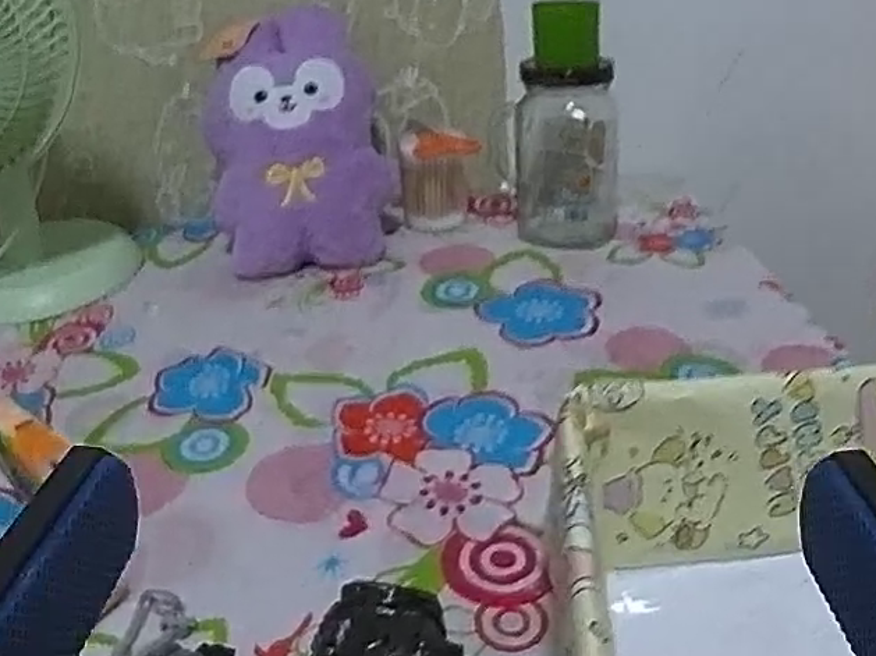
To centre the box @ column 685, row 581 in a zoomed-in view, which direction should the image itself be dragged, right or left?
left
Would the horizontal pixel coordinate of the centre be smaller than that of the box @ column 685, row 581?
yes
